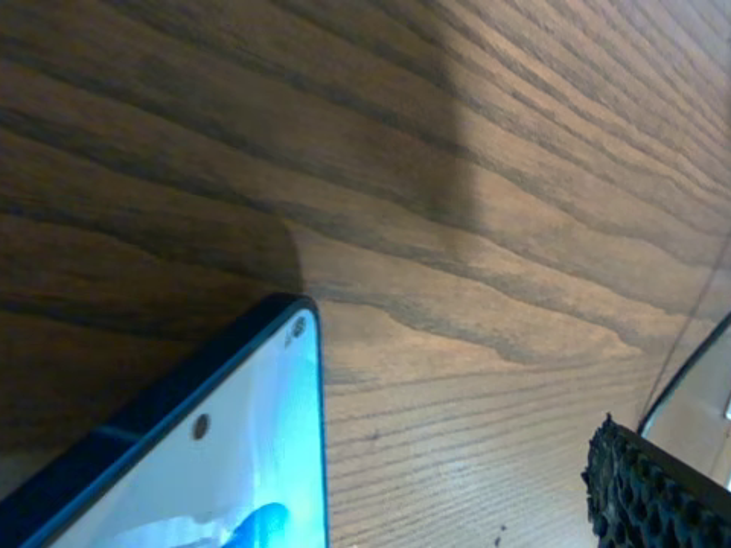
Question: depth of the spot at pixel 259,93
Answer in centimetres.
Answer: 8.8 cm

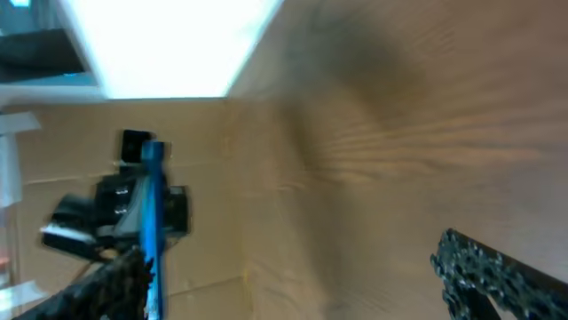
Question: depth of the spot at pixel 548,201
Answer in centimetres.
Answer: 19.6 cm

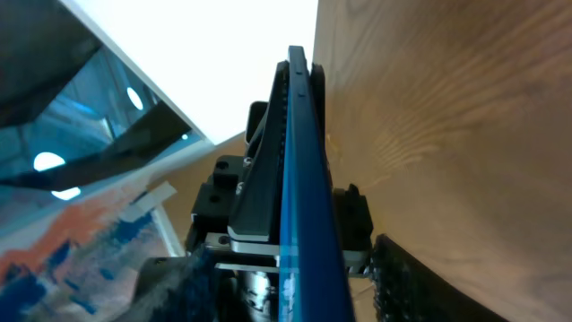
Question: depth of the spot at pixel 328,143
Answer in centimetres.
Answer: 98.1 cm

